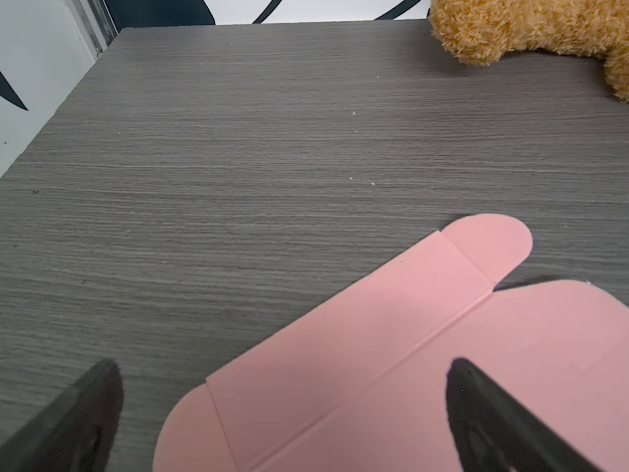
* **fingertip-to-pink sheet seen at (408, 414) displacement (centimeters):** right 5.7, down 5.9, forward 2.7
